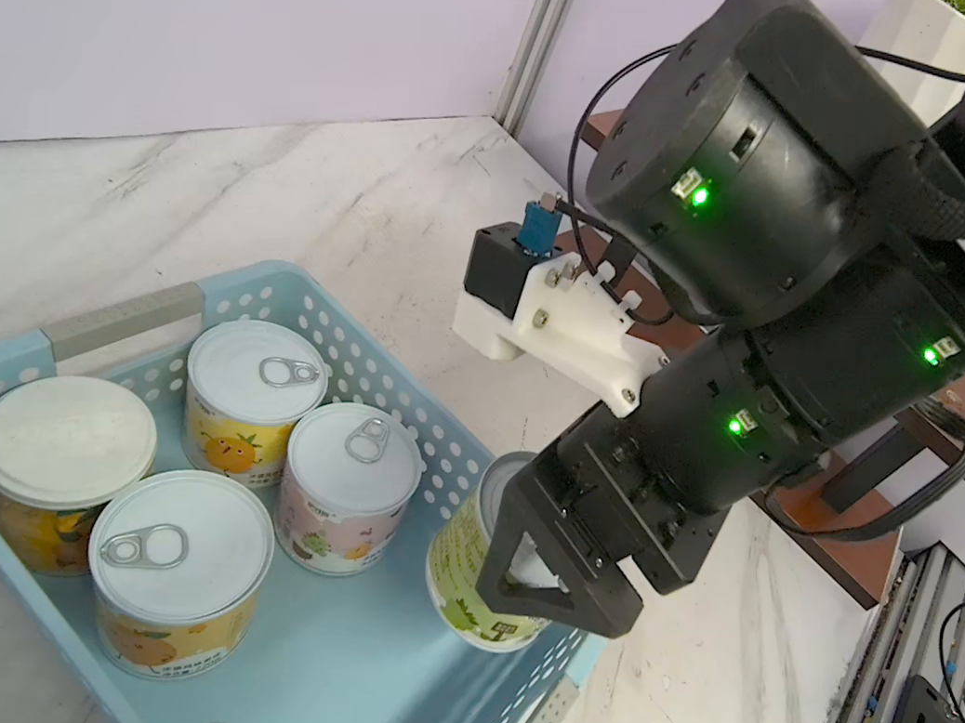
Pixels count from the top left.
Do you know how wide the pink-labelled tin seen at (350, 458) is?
2.6 inches
